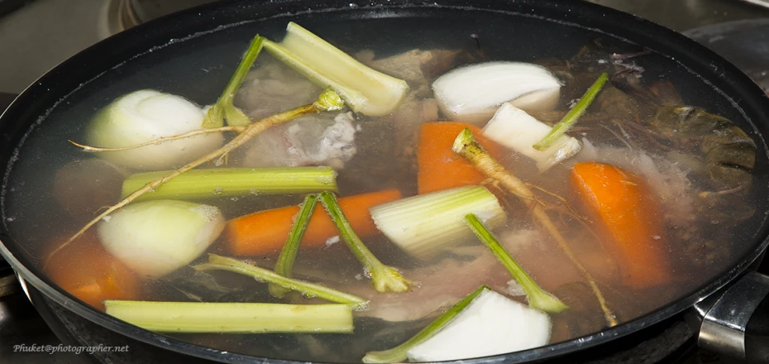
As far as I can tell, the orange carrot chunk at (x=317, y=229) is 49.8 cm from the camera.
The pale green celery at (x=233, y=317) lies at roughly 45.4 cm from the camera.
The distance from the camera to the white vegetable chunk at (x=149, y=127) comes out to 54.7 cm.
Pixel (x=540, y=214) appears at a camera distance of 50.3 cm.
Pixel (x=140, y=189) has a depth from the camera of 51.0 cm.
